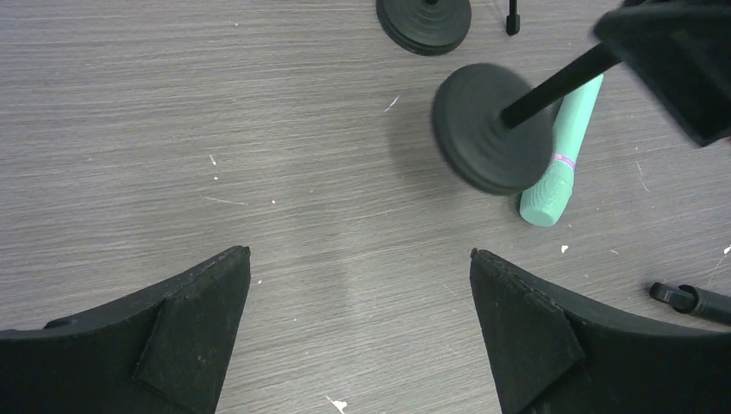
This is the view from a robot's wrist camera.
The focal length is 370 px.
The photo places the black microphone at (693, 301) at a depth of 38.7 centimetres.
Point (562, 63) and the teal green microphone at (561, 165) differ in depth, and the closer of them is the teal green microphone at (561, 165).
The depth of point (690, 271) is 42.7 centimetres.
The estimated depth of point (410, 147) from the camera is 38.4 centimetres.
Of the two, point (559, 226) and point (352, 316), the one nearest the camera is point (352, 316).
Comparing how far point (103, 19) and point (214, 357) are from the camera, the nearer is point (214, 357).
The black microphone at (693, 301) and the teal green microphone at (561, 165) are 20.5 centimetres apart.
